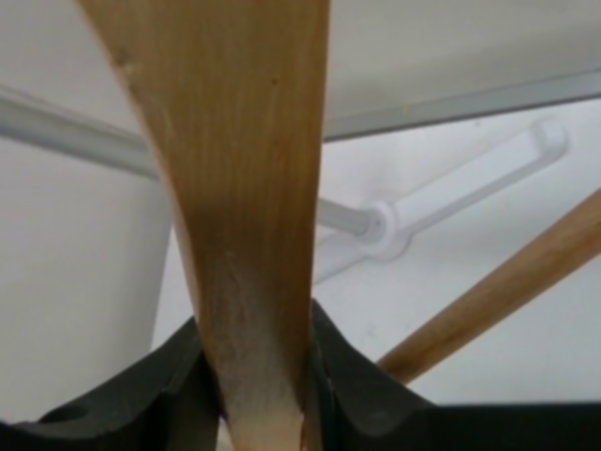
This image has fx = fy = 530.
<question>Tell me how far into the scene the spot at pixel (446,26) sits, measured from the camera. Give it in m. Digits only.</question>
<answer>0.407</answer>
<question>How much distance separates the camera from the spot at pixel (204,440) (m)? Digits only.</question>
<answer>0.105</answer>
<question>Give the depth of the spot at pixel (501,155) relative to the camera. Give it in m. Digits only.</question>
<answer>0.462</answer>
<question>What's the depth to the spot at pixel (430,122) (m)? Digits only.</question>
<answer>0.543</answer>
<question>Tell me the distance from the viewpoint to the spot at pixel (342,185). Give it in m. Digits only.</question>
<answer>0.604</answer>
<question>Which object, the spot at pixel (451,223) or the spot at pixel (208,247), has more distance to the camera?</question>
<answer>spot at pixel (451,223)</answer>
